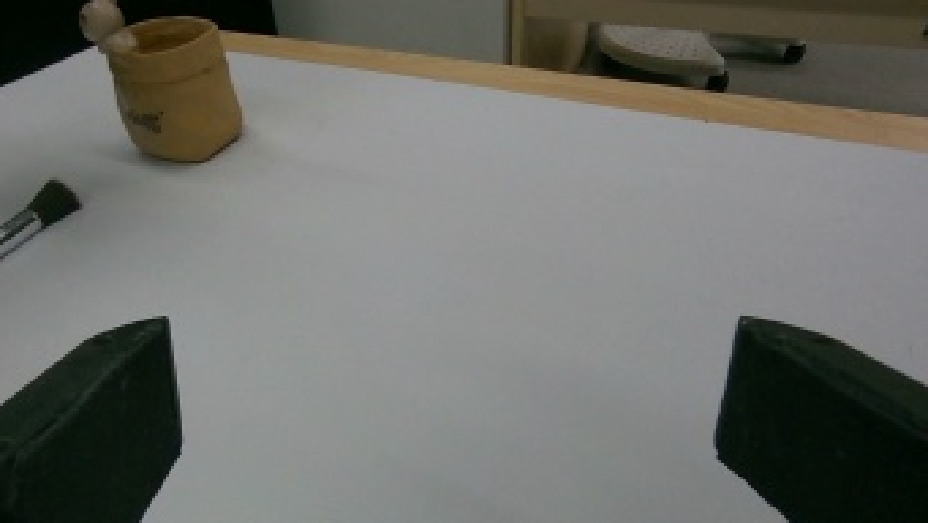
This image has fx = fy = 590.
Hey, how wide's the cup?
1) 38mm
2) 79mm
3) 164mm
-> 2)
